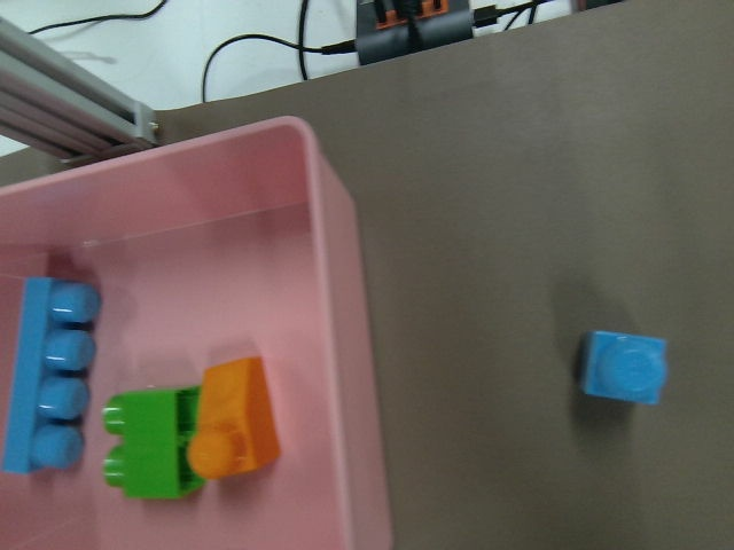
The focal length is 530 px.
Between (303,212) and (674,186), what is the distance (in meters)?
0.219

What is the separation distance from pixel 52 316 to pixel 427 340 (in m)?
0.250

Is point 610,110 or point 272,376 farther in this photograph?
point 272,376

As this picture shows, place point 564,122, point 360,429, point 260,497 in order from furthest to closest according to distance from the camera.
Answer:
point 260,497, point 564,122, point 360,429

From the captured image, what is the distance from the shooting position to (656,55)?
0.304 metres

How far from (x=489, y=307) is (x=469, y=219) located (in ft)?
0.178

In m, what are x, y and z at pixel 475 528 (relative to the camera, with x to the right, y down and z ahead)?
(0.060, 0.145, 0.300)

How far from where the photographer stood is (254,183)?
310 millimetres

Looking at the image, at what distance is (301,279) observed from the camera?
342 millimetres

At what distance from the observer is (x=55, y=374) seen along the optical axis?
0.360 m

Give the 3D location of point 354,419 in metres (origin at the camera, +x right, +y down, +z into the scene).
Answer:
(-0.006, 0.069, 0.250)

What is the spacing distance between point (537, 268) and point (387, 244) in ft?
0.297

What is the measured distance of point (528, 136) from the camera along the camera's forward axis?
317 mm

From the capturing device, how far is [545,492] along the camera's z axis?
29.3 cm

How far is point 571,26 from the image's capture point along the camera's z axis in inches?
12.51

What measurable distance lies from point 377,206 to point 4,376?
0.307m

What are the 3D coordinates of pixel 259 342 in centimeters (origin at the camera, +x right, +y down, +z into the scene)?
(-7.1, 4.5, 34.4)

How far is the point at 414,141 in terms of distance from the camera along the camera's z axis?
0.334 meters

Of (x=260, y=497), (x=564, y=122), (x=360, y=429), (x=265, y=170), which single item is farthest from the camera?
(x=260, y=497)

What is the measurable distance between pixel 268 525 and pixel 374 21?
0.383 m

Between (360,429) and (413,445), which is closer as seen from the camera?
(360,429)

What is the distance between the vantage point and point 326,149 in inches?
13.73
